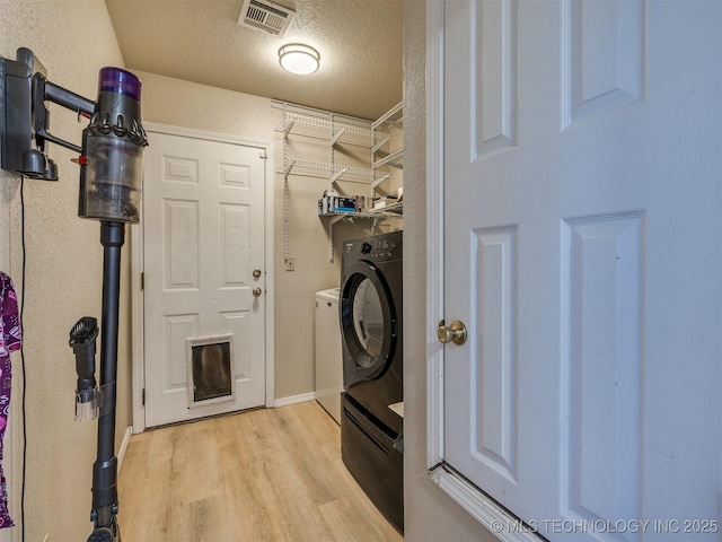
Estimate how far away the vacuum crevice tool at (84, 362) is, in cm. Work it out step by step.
Opposite edges: (82, 316), (86, 420)
Physical size across the line of sight ≈ 22.8 cm
Size in pixels = √((86 - 82)² + (420 - 316)²) = 104 px
Focal length ≈ 330 px
Distance from the camera = focal length · physical size / size in pixels = 330 · 22.8 / 104 = 72.3 cm
